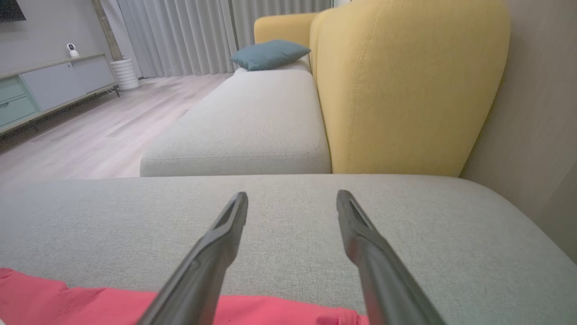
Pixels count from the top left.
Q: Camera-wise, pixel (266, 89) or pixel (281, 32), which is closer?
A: pixel (266, 89)
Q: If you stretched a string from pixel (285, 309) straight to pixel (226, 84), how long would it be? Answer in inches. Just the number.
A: 50.2
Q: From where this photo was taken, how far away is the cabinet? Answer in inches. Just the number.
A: 72.5
